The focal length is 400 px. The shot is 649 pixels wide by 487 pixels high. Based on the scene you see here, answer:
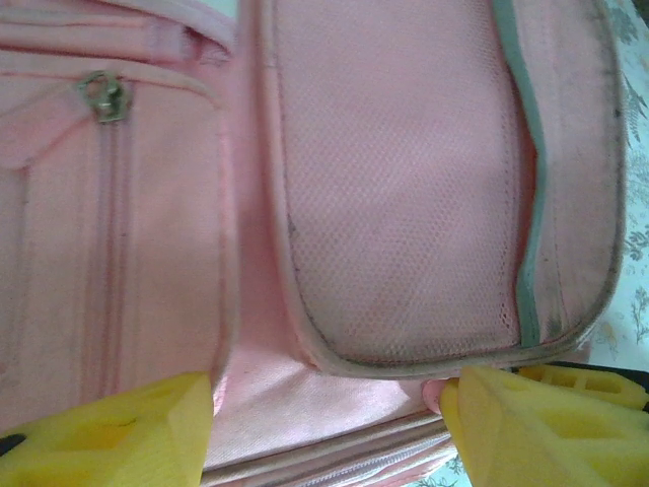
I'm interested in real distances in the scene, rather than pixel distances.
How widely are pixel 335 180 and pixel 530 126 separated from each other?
0.287 ft

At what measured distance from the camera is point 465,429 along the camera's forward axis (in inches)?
3.46

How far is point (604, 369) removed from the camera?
0.486ft

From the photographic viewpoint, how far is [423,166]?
137 millimetres

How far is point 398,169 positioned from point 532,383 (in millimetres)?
77

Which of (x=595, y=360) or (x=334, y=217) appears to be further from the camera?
(x=595, y=360)

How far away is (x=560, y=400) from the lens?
0.237 feet

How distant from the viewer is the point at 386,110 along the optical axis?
0.14 m

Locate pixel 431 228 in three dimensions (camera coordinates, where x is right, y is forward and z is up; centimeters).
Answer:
(3.5, 13.3, 0.5)

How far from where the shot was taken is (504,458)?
0.07 meters

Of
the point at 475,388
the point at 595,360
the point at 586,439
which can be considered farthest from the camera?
the point at 595,360

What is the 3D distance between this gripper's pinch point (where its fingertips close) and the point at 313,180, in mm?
61

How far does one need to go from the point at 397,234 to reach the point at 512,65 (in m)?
0.09

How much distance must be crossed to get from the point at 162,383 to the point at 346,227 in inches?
2.59

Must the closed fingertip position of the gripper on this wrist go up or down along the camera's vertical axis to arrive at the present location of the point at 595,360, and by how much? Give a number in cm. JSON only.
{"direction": "down", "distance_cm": 5.5}

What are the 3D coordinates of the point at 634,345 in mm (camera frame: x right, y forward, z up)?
(251, 320, -83)

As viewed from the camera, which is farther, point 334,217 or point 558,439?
point 334,217

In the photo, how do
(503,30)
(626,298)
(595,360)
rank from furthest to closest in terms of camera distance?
(626,298), (595,360), (503,30)

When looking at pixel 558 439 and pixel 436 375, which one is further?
pixel 436 375

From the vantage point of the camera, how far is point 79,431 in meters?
0.07

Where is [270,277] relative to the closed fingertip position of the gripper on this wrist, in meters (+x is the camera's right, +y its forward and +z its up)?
(-0.019, 0.025, 0.024)

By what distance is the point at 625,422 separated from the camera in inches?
2.52

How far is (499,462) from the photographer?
0.07 metres

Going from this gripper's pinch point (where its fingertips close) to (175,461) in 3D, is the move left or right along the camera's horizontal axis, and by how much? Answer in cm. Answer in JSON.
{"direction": "left", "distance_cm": 3.0}

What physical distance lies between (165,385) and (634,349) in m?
0.37

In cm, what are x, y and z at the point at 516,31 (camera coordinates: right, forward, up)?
(7.8, 16.2, 8.8)
